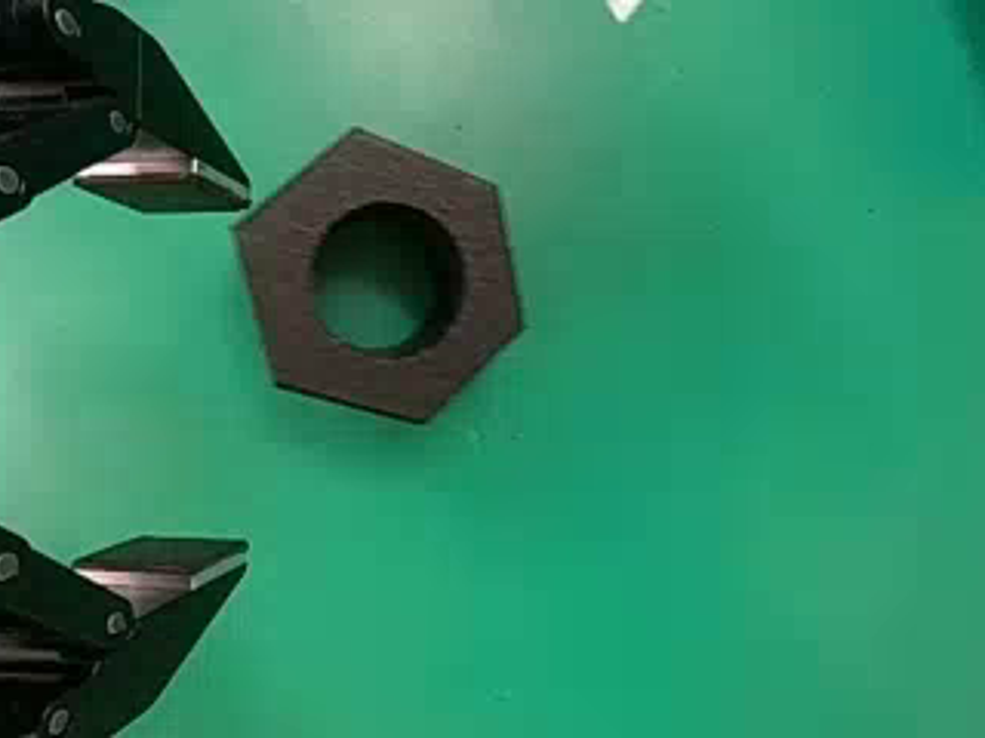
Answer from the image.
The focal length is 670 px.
The span of the nut from edge to edge is 3 inches.
The range from the camera to the nut is 9 inches.
